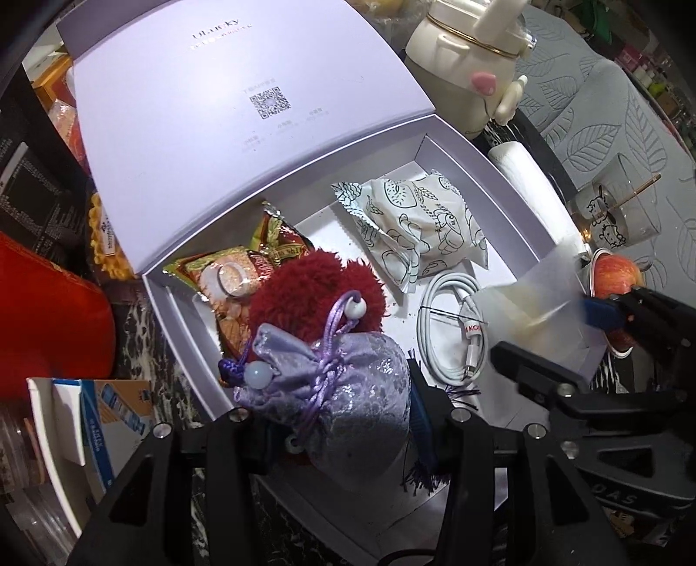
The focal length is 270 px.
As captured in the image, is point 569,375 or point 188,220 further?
point 188,220

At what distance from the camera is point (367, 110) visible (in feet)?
0.458

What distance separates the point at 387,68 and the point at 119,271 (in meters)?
0.240

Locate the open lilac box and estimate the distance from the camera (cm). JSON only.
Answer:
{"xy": [487, 174], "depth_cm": 15.9}

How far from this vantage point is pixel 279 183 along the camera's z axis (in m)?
0.133

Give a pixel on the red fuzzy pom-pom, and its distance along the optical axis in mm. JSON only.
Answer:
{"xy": [312, 287], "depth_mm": 98}

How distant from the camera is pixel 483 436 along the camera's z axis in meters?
0.065

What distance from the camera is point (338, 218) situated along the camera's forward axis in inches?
7.29

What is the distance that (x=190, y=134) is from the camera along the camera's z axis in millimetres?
108

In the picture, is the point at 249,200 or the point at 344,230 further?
the point at 344,230

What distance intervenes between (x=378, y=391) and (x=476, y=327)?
11.3 centimetres

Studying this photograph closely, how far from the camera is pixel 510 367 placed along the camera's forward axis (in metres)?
0.108

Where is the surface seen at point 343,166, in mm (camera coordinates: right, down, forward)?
(-2, -82, 156)

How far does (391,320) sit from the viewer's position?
172 millimetres

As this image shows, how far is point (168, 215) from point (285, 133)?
77mm

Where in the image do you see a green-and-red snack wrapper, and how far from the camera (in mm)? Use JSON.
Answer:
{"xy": [243, 270], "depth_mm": 123}

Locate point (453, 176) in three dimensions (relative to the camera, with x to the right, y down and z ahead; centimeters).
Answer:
(8.4, -9.3, 18.6)

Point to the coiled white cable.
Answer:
(452, 326)

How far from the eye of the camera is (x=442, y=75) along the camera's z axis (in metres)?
0.144

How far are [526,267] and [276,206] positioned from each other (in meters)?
0.186

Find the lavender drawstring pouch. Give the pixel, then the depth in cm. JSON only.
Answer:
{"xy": [348, 392], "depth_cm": 8.4}

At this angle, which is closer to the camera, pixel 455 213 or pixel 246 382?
pixel 246 382
